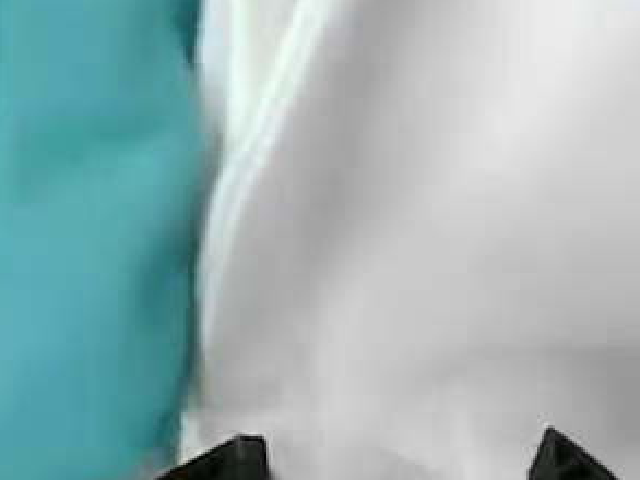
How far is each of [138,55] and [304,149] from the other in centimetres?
2.4

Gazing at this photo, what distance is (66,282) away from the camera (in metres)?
0.135

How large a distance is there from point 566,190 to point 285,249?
0.125 ft

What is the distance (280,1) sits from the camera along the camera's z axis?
0.125 meters

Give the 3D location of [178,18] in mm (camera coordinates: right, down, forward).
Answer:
(-18, -28, 127)

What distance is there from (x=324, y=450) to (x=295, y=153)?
1.71 inches

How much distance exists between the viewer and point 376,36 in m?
0.126

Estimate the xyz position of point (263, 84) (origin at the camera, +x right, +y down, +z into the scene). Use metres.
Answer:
(-0.007, -0.020, 0.128)

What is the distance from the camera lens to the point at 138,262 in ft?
0.439

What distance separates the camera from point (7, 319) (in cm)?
13.8

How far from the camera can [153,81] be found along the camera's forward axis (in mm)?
128

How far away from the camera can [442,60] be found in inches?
5.05

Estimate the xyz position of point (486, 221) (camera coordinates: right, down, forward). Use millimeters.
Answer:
(22, -2, 134)

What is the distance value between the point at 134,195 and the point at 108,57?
0.018m

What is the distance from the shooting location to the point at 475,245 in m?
0.135

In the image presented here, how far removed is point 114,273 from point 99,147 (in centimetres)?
1.7

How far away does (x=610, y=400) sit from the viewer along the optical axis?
5.49 inches
